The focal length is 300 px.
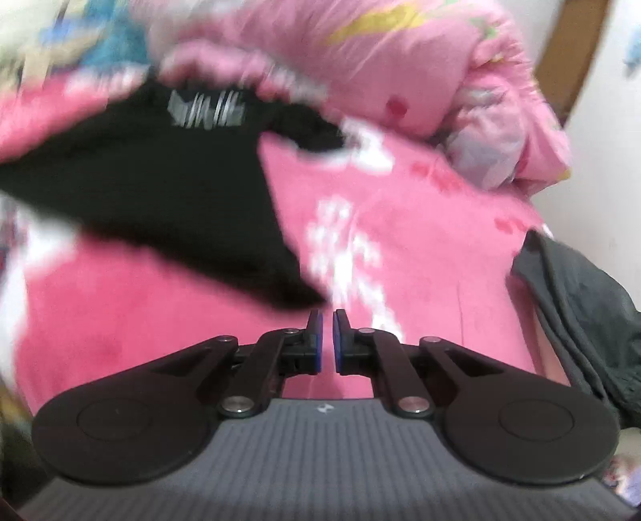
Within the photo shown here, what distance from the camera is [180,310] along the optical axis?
0.170 metres

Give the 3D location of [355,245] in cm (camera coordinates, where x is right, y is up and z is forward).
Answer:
(2.9, 0.3, 29.4)

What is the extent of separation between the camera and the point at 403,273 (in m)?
0.286

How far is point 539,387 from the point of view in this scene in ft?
0.178

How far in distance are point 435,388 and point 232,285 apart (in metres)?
0.159

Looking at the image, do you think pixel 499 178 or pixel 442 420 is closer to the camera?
pixel 442 420

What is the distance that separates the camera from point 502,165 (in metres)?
0.449

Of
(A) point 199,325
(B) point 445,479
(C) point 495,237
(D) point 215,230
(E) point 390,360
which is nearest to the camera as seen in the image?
(B) point 445,479

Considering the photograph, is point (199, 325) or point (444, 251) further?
point (444, 251)

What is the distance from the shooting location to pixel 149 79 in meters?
0.489

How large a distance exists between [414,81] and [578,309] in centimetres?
45.5

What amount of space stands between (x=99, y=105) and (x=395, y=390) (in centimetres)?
62.9

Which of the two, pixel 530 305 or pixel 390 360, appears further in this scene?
pixel 530 305

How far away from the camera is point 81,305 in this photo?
145mm

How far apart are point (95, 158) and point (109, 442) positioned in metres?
0.349

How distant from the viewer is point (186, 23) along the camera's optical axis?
1.451ft

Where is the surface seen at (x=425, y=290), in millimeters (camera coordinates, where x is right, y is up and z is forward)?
(96, -40, 276)

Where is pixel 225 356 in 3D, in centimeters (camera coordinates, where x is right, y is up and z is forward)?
(-2.8, -3.0, 7.7)

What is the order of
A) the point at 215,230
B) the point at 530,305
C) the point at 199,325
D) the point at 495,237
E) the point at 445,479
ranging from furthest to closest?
the point at 495,237
the point at 530,305
the point at 215,230
the point at 199,325
the point at 445,479

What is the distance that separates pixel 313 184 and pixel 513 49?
51.8cm

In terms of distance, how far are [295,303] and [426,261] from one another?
6.64 inches

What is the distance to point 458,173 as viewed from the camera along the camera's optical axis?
520 mm

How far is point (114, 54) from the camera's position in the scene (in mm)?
497
